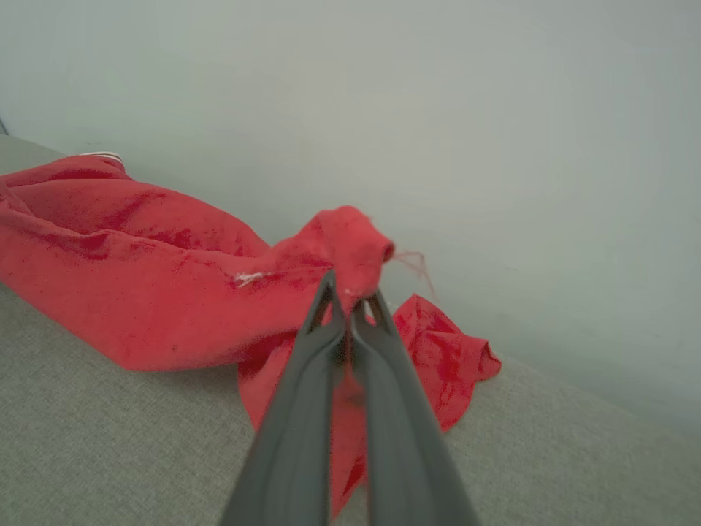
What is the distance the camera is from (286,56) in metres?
0.346

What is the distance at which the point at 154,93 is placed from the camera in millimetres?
455

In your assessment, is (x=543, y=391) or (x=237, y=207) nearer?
(x=543, y=391)

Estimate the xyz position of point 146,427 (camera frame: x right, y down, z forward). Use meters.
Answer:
(-0.110, 0.088, 0.188)

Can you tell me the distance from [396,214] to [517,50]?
0.594ft

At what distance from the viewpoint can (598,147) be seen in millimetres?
274

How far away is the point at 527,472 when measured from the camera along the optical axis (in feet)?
0.656

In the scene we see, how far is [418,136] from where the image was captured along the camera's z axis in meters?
0.333

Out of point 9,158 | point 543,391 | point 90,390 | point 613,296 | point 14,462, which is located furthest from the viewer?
point 9,158

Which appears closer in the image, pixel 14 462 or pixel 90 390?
pixel 14 462

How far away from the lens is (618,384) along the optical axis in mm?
380

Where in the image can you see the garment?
(134,292)

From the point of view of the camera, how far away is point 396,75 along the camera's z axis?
312mm

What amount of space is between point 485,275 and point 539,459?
0.669ft

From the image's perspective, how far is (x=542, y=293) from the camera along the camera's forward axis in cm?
36.2

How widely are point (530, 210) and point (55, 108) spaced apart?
75.3cm

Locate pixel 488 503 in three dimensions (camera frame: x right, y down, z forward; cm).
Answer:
(7.2, 12.5, 18.4)

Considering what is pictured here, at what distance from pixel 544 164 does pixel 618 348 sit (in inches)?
8.25
